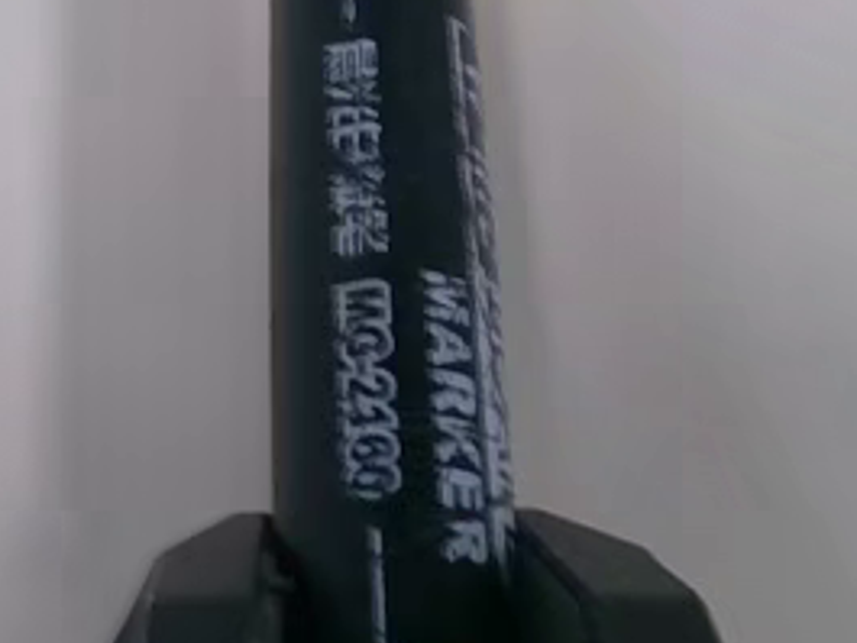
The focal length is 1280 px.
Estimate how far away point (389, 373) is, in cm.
8.9
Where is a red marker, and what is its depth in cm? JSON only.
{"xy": [392, 450], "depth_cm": 8.7}
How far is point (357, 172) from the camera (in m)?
0.10
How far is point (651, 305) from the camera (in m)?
0.12
